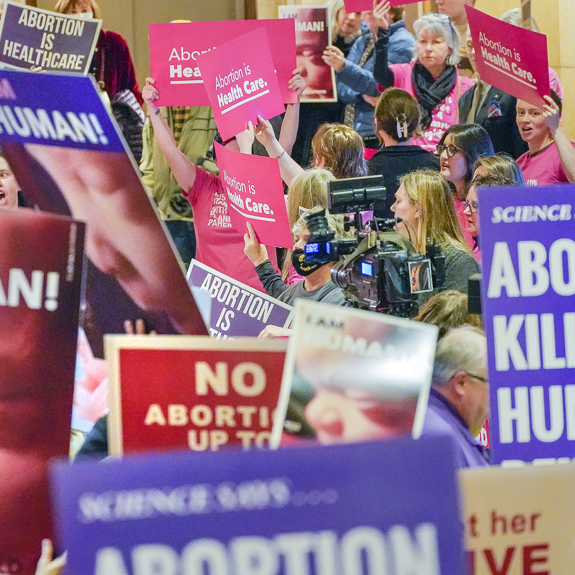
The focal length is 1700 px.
Is the spot at (x=57, y=227) at a shallower depth than the spot at (x=402, y=258)?
A: No
B: Yes
-> B
Can you measure the red protest sign at (x=192, y=393) to the spot at (x=554, y=373)?
A: 3.0 feet
B: 1.1 feet
C: 1.8 feet
D: 4.9 feet
-> A
Camera distance of the red protest sign at (x=192, y=393)?
A: 21.1 feet
B: 36.0 feet
C: 12.4 feet
-> C
What's the range from the camera to the spot at (x=336, y=421)?
A: 12.1 feet
B: 23.8 feet
-> A
What distance separates the spot at (x=402, y=258) from the spot at (x=57, y=227)?
A: 5.7 feet
B: 1.5 feet
C: 0.8 feet
D: 2.9 feet
-> A
Depth estimate for the spot at (x=554, y=373), please.
A: 6.2 feet
B: 2.9 feet
C: 13.3 feet
D: 1.3 feet
-> C
